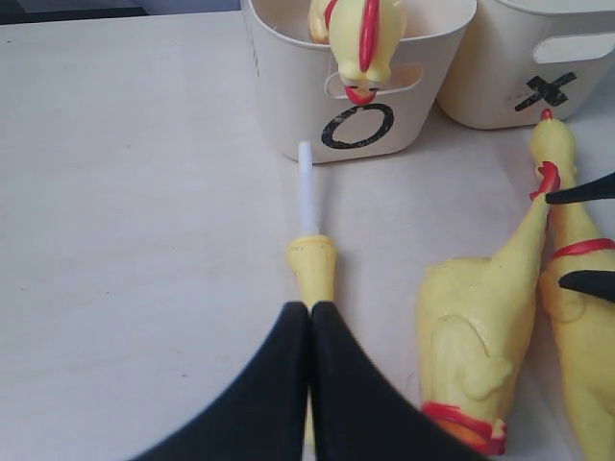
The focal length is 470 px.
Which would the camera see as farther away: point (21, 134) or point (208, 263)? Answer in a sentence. Point (21, 134), it's more distant.
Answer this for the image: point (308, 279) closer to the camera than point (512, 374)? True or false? False
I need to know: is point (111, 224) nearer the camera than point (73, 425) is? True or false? False
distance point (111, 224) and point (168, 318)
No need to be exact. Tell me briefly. approx 0.10 m
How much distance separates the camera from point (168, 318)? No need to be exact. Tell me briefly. Approximately 0.36 m.
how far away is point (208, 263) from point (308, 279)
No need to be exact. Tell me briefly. Somewhere around 0.09 m.
